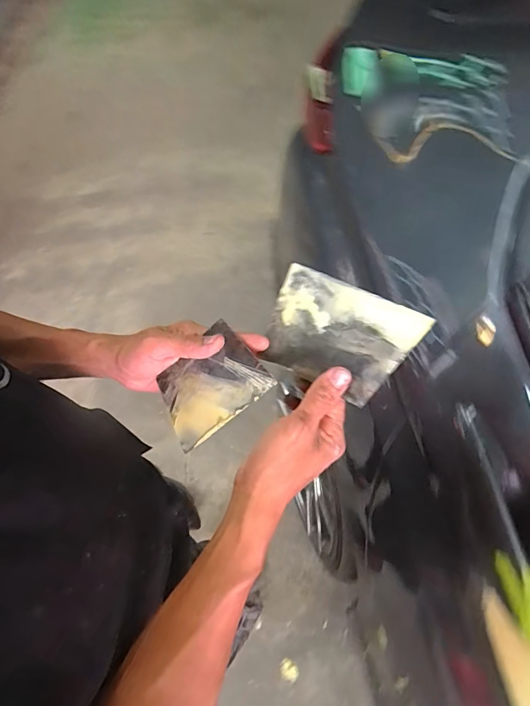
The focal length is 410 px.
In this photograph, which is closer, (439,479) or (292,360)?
(292,360)

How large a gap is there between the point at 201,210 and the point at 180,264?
306 mm

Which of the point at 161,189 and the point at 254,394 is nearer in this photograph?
the point at 254,394

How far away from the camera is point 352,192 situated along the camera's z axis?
138.7 centimetres

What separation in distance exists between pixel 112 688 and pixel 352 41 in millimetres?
1385

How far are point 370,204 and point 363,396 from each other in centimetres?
114.7

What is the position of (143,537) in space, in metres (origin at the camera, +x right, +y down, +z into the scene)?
(-0.112, 0.169, 0.378)

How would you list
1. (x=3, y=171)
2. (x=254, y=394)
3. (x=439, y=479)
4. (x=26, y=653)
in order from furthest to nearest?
(x=3, y=171) > (x=439, y=479) > (x=254, y=394) > (x=26, y=653)

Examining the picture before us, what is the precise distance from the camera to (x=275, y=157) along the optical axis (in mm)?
1734

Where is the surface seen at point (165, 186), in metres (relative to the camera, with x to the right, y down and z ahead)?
(-0.494, -0.822, 2.037)

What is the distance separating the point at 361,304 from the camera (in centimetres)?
38.4

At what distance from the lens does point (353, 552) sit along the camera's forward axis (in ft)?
3.02

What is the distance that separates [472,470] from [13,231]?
6.747ft

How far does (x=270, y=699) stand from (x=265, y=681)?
0.04 meters

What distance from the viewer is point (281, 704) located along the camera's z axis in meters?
1.10

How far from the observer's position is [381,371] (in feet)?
1.19

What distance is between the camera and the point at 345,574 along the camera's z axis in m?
0.99

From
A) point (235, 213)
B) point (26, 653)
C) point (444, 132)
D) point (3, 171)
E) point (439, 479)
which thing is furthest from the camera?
point (3, 171)

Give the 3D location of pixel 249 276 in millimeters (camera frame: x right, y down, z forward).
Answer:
(-64, -319, 1705)

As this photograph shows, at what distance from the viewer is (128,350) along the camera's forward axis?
403 millimetres

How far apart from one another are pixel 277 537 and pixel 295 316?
1039mm

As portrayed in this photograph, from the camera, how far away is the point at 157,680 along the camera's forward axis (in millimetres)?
299

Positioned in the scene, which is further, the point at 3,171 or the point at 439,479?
the point at 3,171
